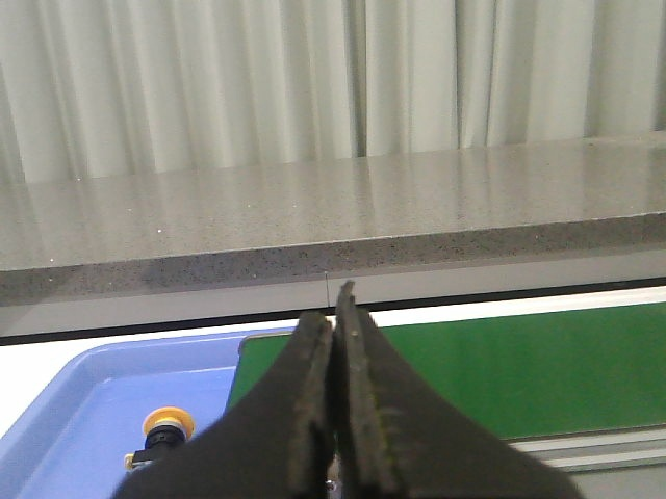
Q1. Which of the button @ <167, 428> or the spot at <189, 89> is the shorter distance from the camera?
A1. the button @ <167, 428>

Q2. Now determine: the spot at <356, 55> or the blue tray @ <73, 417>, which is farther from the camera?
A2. the spot at <356, 55>

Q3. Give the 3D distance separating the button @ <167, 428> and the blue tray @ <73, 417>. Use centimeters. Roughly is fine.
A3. 13 cm

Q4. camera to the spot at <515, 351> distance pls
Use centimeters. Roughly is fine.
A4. 39 cm

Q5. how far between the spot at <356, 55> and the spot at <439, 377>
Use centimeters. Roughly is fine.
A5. 94 cm

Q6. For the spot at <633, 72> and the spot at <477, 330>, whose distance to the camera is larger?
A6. the spot at <633, 72>

